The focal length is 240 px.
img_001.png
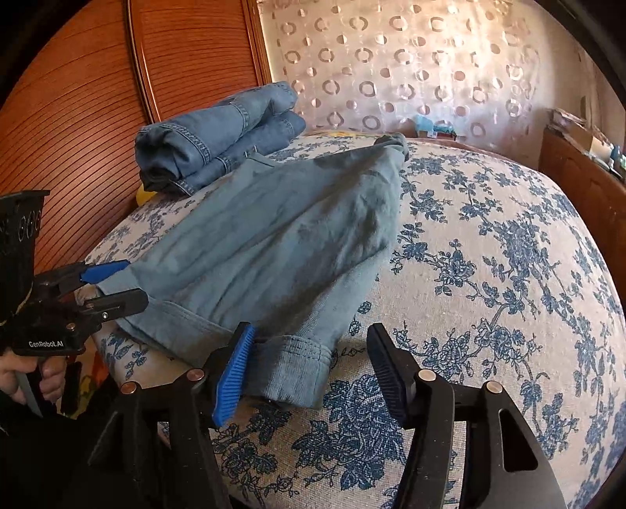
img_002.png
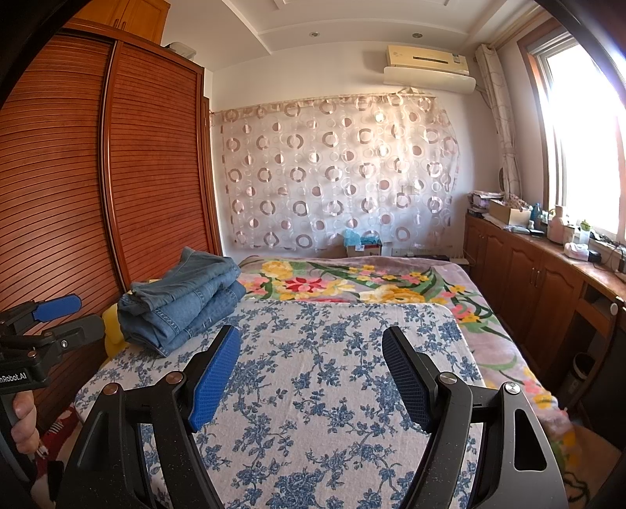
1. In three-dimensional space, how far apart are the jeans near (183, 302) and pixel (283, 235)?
From the jeans near (183, 302) to pixel (283, 235) it is 188.7 centimeters.
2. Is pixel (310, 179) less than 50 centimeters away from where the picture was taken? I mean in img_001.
Yes
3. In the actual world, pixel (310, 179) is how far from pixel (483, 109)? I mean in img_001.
The distance separating pixel (310, 179) and pixel (483, 109) is roughly 197.9 centimeters.
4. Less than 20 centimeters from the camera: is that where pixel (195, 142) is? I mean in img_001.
No
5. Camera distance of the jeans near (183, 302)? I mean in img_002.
The depth of the jeans near (183, 302) is 40.2 centimeters.
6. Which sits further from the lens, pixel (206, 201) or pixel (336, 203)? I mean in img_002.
Of pixel (336, 203) and pixel (206, 201), the one with the larger depth is pixel (336, 203).
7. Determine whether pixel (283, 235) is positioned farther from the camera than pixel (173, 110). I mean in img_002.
Yes
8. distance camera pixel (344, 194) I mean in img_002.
Looking through the camera, pixel (344, 194) is about 204.2 centimeters away.
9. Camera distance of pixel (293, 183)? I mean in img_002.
The estimated depth of pixel (293, 183) from the camera is 207.3 centimeters.
